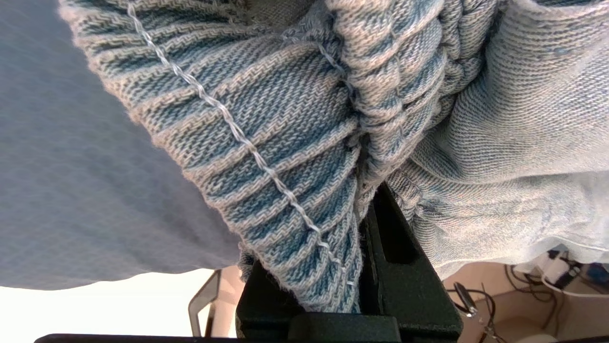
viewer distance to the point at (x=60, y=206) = 16cm.
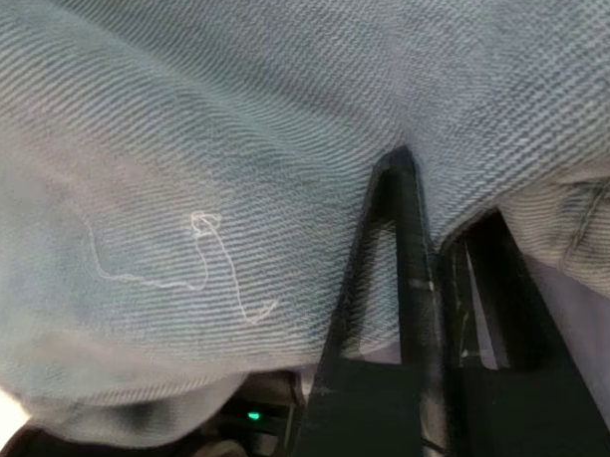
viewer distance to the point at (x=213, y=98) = 13cm.
